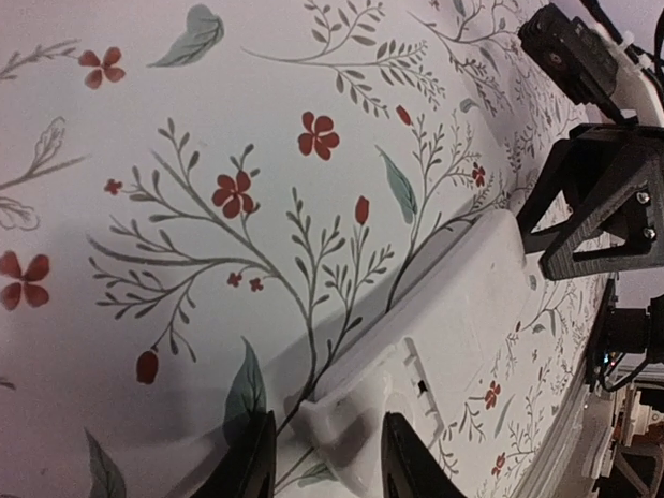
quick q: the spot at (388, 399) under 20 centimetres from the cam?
Yes
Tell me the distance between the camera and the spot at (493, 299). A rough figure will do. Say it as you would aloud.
Fifteen centimetres
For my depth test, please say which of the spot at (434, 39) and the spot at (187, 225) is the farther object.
The spot at (434, 39)
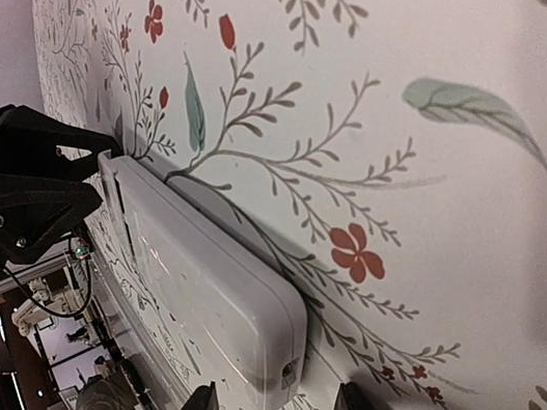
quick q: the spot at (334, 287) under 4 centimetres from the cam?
No
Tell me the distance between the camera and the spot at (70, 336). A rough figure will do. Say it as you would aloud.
Three hundred forty-four centimetres
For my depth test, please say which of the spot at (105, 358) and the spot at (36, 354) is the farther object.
The spot at (36, 354)
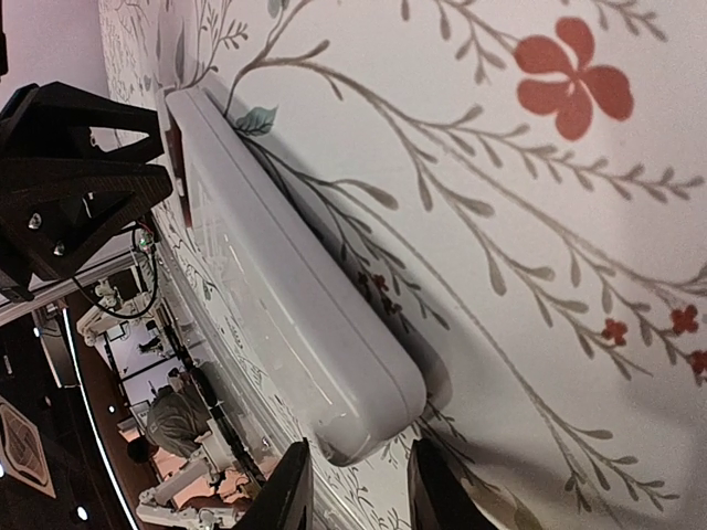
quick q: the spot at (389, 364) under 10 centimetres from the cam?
Yes
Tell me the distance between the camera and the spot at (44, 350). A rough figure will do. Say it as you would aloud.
Seventy-six centimetres
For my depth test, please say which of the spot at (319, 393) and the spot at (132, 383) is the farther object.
The spot at (132, 383)
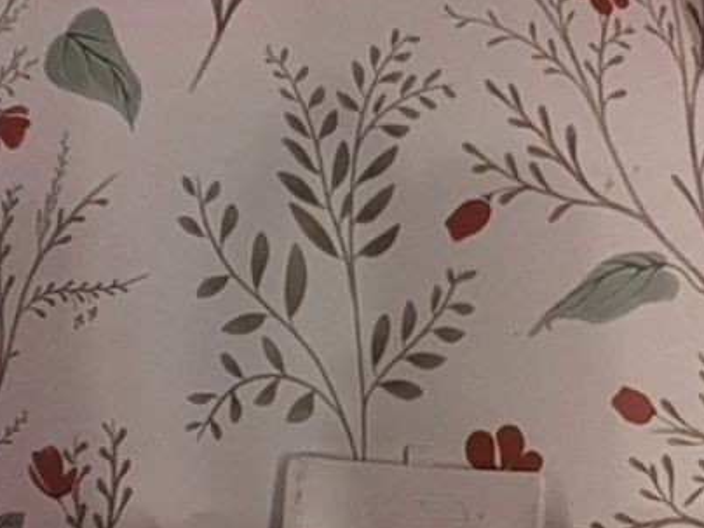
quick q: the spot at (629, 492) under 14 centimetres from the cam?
Yes
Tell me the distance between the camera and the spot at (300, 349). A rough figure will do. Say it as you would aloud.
Eleven centimetres
